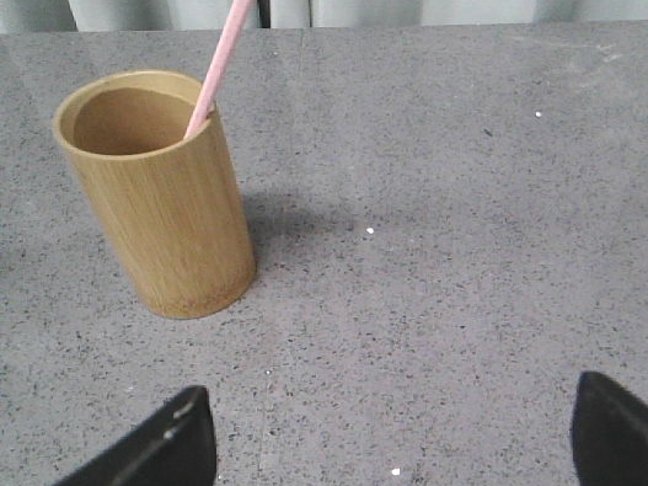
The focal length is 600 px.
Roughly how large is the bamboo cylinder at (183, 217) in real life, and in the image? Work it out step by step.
Physical span ≈ 14.8 cm
Opposite edges: (111, 75), (228, 304)
Apparent span = √((228 − 111)² + (304 − 75)²) = 257 px
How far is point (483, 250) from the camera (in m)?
0.426
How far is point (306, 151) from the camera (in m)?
0.500
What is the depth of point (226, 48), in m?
0.280
